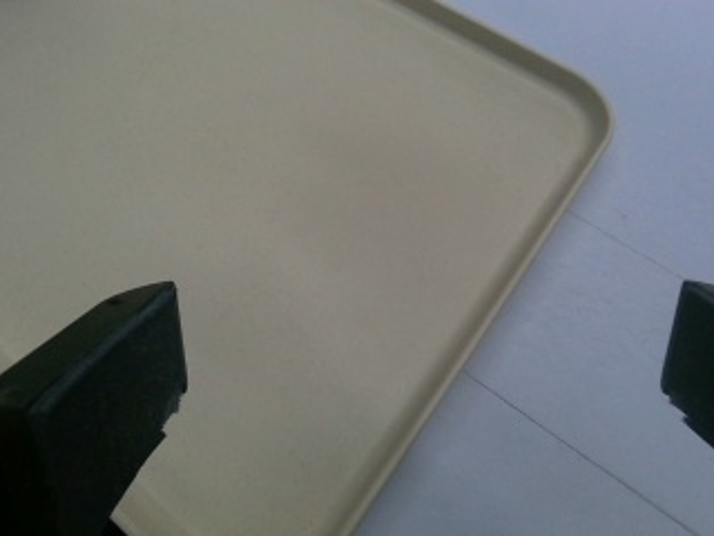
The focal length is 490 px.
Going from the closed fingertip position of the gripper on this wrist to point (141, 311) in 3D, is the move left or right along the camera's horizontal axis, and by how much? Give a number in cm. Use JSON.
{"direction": "left", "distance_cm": 4.7}

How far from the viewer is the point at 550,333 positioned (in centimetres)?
18.7

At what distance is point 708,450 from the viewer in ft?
0.560

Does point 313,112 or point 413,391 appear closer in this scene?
point 413,391

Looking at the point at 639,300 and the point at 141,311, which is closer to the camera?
the point at 141,311

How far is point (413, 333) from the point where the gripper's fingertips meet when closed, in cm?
7.6

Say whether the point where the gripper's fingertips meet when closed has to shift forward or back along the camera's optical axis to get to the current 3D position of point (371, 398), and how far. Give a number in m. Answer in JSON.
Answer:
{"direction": "forward", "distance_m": 0.063}

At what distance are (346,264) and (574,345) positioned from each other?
95 mm

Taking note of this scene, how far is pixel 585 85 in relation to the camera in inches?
9.22

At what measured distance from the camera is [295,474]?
16.4cm

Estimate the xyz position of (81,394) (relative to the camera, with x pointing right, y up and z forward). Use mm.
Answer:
(-35, -16, 62)

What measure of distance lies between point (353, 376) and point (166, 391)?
0.101 m

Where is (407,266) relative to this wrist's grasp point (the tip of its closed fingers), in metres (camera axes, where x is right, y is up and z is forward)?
(0.007, 0.007, 0.086)

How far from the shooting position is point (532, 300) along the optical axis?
19.3 cm

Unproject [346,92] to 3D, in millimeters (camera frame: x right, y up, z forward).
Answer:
(-5, 86, 238)

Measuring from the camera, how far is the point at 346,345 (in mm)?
183

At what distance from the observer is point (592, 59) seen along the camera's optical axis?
10.11 inches

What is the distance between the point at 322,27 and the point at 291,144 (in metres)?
0.079

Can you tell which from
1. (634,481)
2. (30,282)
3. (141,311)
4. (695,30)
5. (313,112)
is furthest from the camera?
(695,30)

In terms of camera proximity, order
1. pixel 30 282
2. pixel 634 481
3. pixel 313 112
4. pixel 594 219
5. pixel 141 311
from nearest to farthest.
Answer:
pixel 141 311 < pixel 634 481 < pixel 30 282 < pixel 594 219 < pixel 313 112

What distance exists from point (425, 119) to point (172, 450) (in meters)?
0.176

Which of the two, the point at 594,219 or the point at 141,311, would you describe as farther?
the point at 594,219

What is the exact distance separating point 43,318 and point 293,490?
11.3 centimetres

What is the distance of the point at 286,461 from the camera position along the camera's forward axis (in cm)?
16.5

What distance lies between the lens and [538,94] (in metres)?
0.240

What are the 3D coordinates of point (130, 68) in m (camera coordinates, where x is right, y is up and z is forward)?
(-0.111, 0.099, 0.242)

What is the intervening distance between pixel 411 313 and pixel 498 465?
0.204 ft
